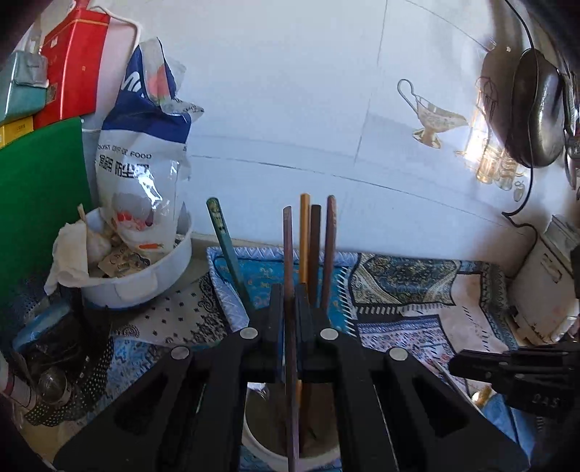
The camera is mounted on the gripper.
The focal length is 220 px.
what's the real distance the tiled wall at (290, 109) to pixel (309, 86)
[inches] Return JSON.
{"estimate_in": 1.5}
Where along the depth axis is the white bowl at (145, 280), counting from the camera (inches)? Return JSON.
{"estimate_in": 7.0}
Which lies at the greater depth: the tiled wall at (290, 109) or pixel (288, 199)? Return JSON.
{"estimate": "pixel (288, 199)"}
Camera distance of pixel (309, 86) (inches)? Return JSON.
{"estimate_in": 9.0}
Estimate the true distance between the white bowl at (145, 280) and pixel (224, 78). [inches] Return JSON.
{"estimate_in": 9.8}
